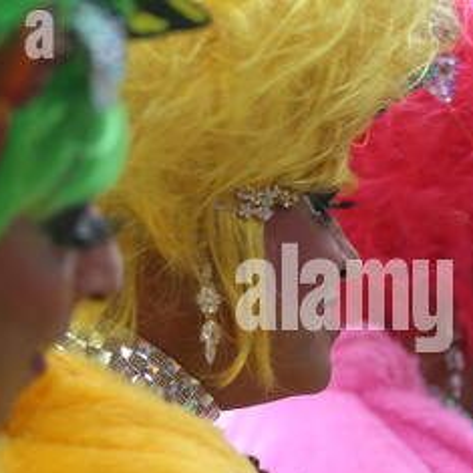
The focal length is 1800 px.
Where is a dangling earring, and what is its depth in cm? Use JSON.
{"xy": [210, 312], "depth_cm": 111.6}
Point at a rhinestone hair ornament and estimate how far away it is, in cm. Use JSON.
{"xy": [260, 202], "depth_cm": 112.5}
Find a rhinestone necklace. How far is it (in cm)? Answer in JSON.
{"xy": [145, 369], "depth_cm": 109.8}
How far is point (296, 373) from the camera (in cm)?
116.4
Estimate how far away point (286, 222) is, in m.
1.145
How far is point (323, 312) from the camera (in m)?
1.173
